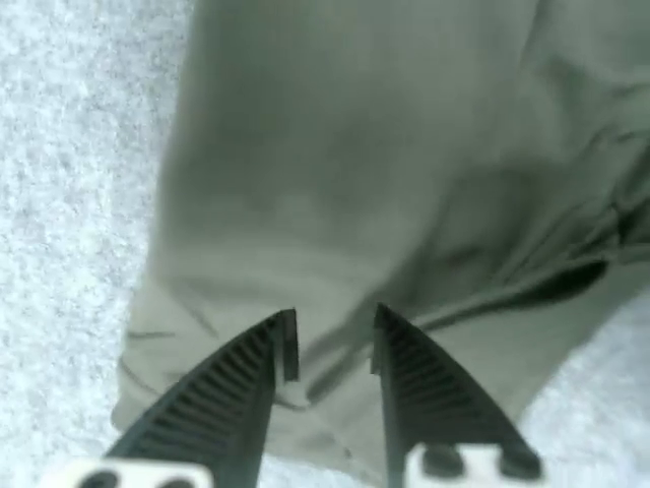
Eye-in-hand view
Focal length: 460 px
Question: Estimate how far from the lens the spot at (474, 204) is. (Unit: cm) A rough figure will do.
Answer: 16 cm.

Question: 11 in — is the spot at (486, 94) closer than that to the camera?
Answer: yes

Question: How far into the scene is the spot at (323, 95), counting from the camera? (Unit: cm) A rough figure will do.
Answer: 15 cm or so.

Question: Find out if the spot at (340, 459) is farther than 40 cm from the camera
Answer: no

